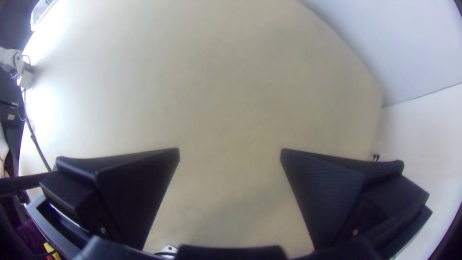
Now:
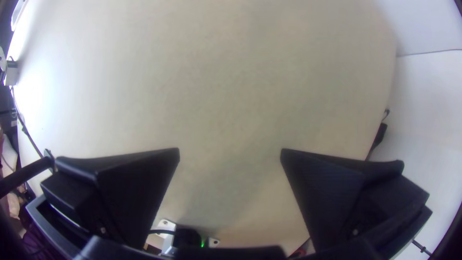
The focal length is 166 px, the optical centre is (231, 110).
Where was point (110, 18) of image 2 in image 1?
[141, 69]
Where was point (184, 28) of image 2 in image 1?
[206, 96]
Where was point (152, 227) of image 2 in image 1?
[156, 252]
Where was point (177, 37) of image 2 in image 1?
[199, 103]
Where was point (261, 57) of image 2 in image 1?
[263, 125]
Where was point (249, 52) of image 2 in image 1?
[254, 121]
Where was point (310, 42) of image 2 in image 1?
[302, 112]
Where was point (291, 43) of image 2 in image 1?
[287, 113]
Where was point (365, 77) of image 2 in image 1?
[347, 136]
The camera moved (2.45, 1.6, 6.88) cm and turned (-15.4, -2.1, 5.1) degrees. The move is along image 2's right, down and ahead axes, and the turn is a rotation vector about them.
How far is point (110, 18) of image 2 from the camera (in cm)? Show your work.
Same point in image 1: (141, 69)
Lens distortion: too large to triangulate
Depth by eye ≈ 17.9 cm
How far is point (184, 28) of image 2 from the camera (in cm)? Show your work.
Same point in image 1: (206, 96)
Lens distortion: too large to triangulate
Depth by eye ≈ 19.8 cm
